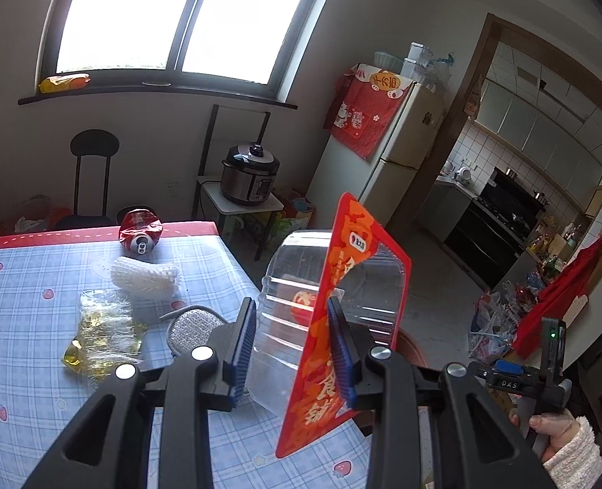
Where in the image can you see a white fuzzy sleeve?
(575, 459)

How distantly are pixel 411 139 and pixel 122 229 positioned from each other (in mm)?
1497

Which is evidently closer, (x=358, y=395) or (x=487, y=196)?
(x=358, y=395)

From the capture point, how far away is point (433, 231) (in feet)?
10.02

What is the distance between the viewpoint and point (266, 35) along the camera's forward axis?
1162 millimetres

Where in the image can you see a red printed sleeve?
[345, 309]

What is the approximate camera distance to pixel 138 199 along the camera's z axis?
123.8 centimetres

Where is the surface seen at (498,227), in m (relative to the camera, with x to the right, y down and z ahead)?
(2.333, -0.192, 2.367)

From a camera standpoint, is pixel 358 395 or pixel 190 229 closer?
pixel 358 395

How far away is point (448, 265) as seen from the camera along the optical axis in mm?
2707

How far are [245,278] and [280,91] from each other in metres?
1.40

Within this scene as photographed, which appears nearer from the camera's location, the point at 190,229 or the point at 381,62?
the point at 190,229

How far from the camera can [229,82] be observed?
4.075 feet

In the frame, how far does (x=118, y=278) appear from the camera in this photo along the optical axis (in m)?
0.34

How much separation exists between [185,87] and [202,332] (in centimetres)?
118.4

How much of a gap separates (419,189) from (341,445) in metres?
1.89

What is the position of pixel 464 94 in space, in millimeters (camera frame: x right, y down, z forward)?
(1149, -1035, 1294)

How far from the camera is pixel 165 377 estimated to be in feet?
0.22

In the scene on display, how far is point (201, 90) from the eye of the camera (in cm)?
104.6
